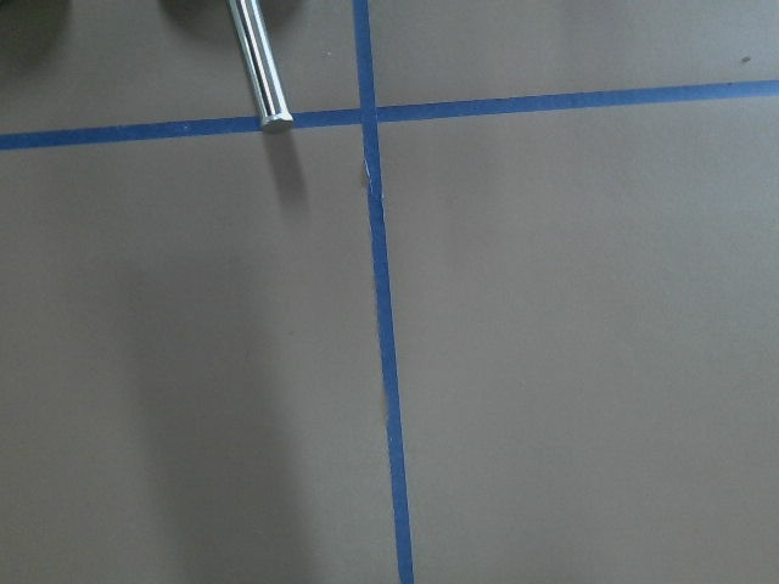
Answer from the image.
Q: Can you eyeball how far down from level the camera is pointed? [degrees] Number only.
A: 86
